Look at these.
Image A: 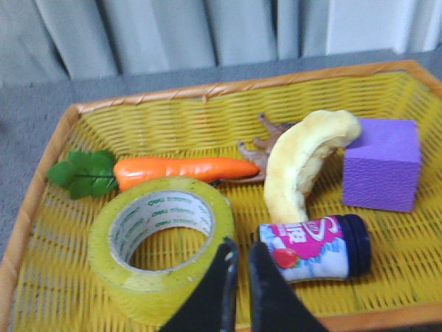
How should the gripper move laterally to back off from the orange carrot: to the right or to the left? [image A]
Right
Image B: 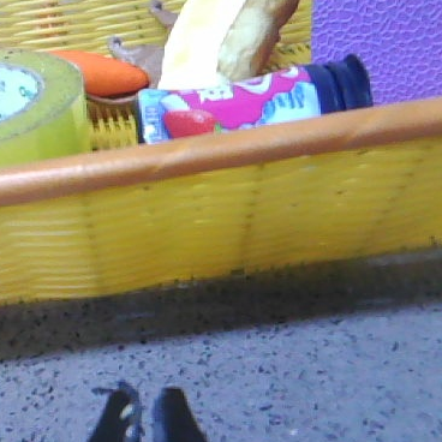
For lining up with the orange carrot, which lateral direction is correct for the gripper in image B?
Left
